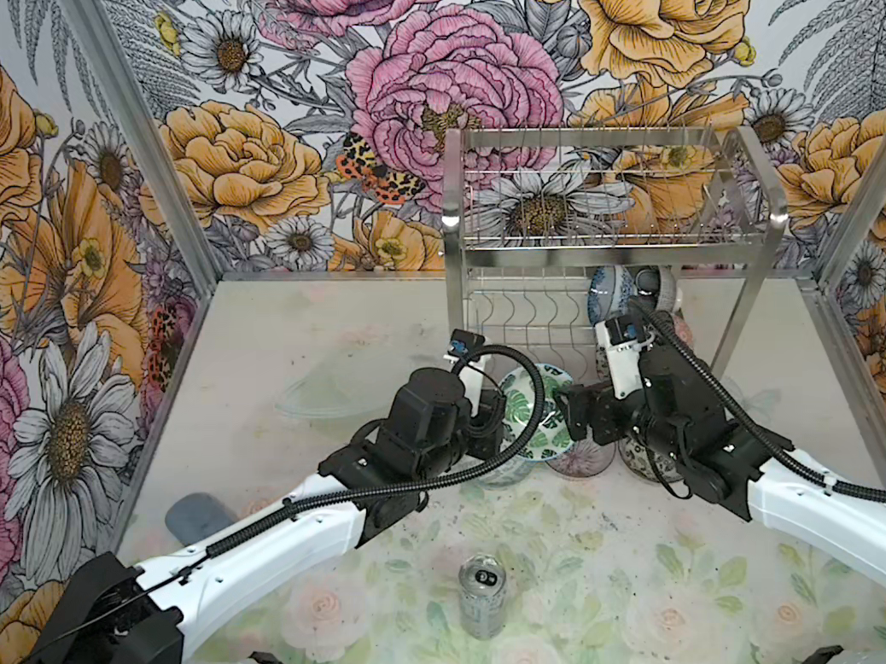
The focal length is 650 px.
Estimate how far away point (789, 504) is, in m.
0.55
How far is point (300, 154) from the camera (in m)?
1.06
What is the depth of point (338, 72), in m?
0.96
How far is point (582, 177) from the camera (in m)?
1.11
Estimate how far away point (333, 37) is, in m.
0.92
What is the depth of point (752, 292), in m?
0.83
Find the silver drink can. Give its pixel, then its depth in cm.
(482, 577), 72.8 cm
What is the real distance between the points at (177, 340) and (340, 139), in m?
0.47
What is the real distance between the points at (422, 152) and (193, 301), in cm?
52.6
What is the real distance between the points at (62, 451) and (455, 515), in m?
0.52
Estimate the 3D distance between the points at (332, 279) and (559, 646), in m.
0.77
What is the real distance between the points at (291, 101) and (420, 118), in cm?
19.7
